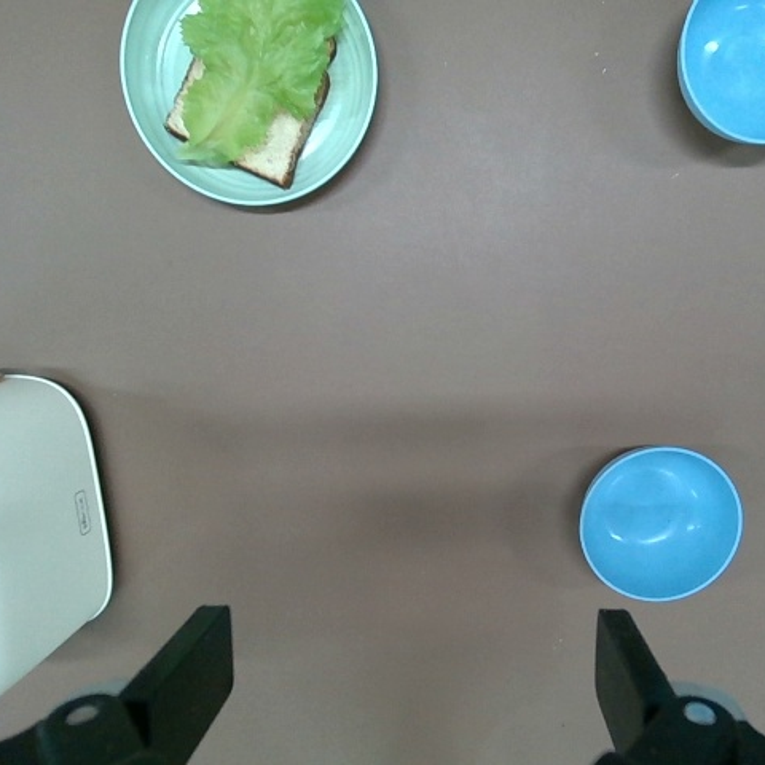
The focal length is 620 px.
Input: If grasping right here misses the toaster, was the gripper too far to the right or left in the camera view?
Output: Right.
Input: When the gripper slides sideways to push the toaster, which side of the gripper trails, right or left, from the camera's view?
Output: Right.
